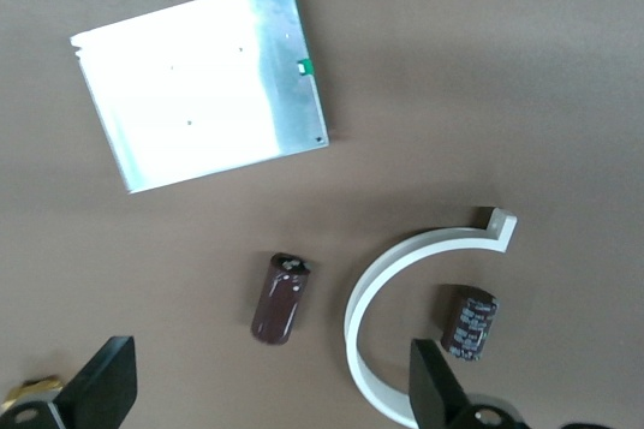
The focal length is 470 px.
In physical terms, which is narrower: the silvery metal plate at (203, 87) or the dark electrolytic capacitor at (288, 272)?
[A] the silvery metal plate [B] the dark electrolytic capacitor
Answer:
B
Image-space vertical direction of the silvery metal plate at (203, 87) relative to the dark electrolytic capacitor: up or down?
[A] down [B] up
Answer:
B
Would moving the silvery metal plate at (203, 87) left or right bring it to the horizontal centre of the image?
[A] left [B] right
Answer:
B
